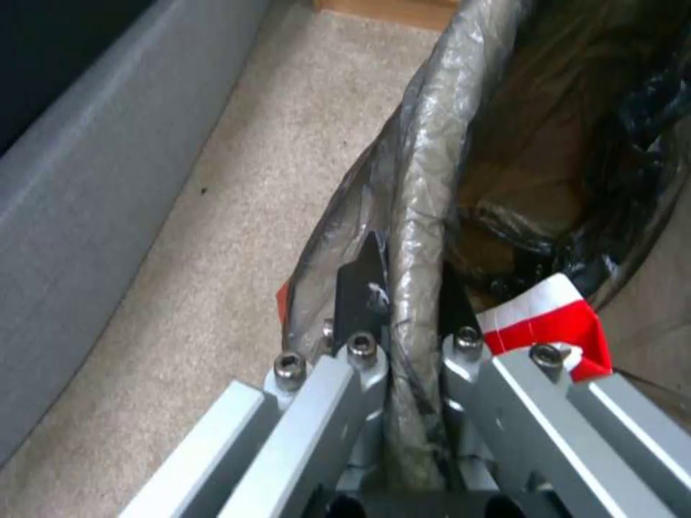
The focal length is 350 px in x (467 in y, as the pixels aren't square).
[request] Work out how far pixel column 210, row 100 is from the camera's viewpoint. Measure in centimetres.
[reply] I'd estimate 58.8 cm.
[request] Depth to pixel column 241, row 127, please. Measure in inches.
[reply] The depth is 24.6 in.
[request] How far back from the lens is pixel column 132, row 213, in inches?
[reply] About 18.1 in from the camera.
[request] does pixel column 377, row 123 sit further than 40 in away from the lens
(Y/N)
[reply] N
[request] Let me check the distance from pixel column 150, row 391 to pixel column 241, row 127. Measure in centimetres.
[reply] roughly 36.0 cm
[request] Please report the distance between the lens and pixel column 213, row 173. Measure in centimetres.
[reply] It's roughly 57.8 cm from the lens.
